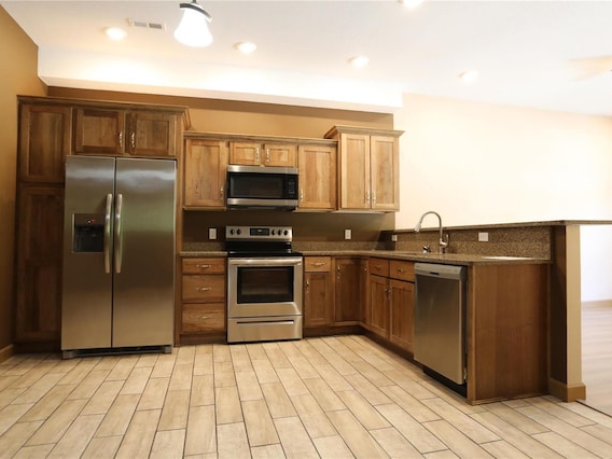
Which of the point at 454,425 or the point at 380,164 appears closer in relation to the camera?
the point at 454,425

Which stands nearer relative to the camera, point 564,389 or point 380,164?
point 564,389

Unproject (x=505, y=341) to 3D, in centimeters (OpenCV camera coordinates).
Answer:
(130, 72, 235)

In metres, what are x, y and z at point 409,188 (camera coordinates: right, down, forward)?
(1.40, -0.56, 4.90)

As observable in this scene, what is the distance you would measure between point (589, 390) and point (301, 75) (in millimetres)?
4002

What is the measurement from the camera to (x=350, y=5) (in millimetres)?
3028

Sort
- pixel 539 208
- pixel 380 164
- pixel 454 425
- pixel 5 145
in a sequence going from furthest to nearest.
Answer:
pixel 539 208, pixel 380 164, pixel 5 145, pixel 454 425

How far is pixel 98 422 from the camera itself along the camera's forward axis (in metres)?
2.09

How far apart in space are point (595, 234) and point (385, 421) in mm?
5523

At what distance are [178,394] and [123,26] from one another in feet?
10.4

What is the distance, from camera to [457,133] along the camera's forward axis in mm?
5100

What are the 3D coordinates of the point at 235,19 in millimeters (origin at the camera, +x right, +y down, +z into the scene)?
(-618, -1845, 3268)

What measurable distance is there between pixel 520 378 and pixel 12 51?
4.79 m

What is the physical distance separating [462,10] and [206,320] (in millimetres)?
3643

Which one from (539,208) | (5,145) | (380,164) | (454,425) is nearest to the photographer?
(454,425)

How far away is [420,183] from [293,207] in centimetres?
191

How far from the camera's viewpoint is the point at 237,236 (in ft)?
13.9

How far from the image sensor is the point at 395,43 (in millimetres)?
3609

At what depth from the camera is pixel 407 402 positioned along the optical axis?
231 cm

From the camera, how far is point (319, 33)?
3468 mm

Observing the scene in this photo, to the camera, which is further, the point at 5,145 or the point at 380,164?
the point at 380,164

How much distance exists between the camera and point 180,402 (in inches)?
92.6

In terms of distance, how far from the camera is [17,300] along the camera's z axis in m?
3.35
